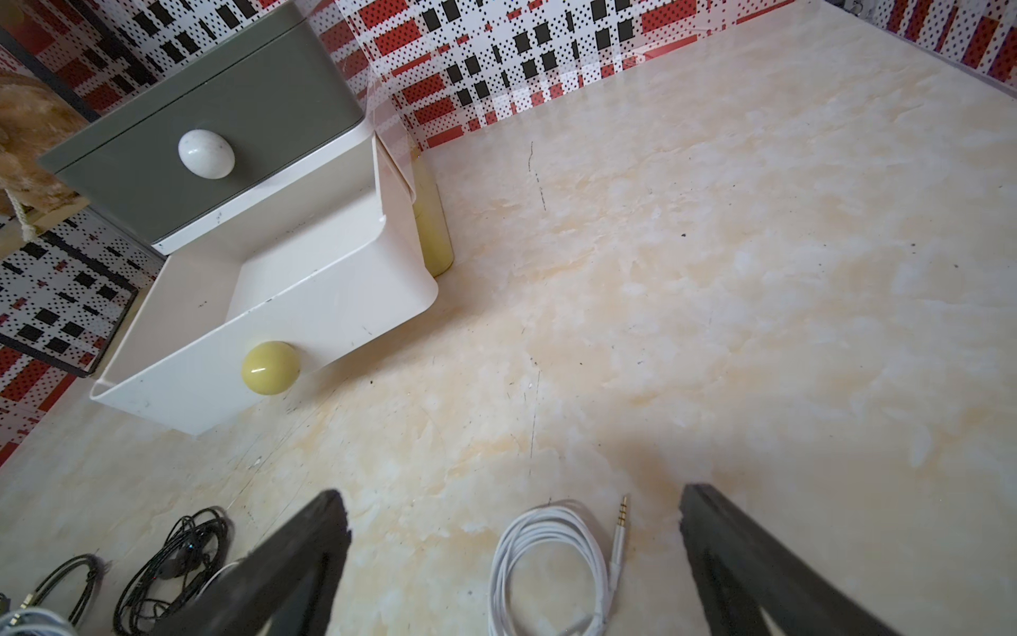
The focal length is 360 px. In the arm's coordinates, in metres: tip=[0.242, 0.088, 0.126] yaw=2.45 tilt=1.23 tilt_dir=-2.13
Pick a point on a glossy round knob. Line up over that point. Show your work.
Glossy round knob: pixel (203, 149)
Spot straight below the gripper: (594, 582)
Error right in the image ≈ -0.191 m
Error up in the image ≈ 0.202 m
Image right, in the arm's axes = (cos(yaw), sin(yaw)) = (cos(2.45), sin(2.45)) = (-0.770, 0.638)
Image up, in the arm's axes = (-sin(yaw), cos(yaw)) = (-0.638, -0.770)
Move = error right × image right + error up × image up = -0.191 × (-0.770, 0.638) + 0.202 × (-0.638, -0.770) = (0.018, -0.277) m
New position = tip + move = (0.242, 0.088) + (0.018, -0.277) = (0.260, -0.189) m
Distance to move = √(0.018² + (-0.277)²) = 0.278 m
Already lined up (within 0.02 m)? 0.278 ≥ 0.02, so no
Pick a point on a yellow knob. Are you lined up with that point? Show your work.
Yellow knob: pixel (270, 369)
Spot straight below the gripper: (594, 582)
Error right in the image ≈ -0.151 m
Error up in the image ≈ 0.085 m
Image right, in the arm's axes = (cos(yaw), sin(yaw)) = (cos(2.45), sin(2.45)) = (-0.770, 0.638)
Image up, in the arm's axes = (-sin(yaw), cos(yaw)) = (-0.638, -0.770)
Move = error right × image right + error up × image up = -0.151 × (-0.770, 0.638) + 0.085 × (-0.638, -0.770) = (0.062, -0.162) m
New position = tip + move = (0.242, 0.088) + (0.062, -0.162) = (0.304, -0.074) m
Distance to move = √(0.062² + (-0.162)²) = 0.173 m
Lined up (within 0.02 m)? 0.173 ≥ 0.02, so no
